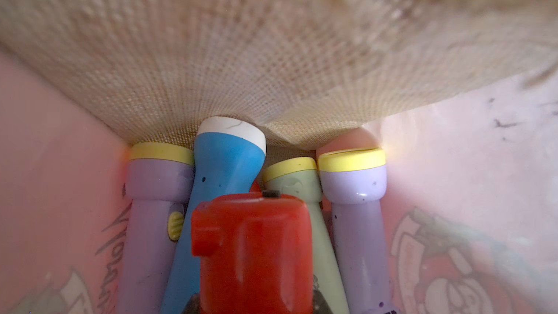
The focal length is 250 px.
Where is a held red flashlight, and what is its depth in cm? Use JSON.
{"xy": [251, 263], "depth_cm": 6.4}
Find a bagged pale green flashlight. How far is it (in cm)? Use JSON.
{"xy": [328, 257], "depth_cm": 17.3}
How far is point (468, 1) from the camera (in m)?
0.051
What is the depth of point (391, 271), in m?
0.182
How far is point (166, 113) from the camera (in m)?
0.126
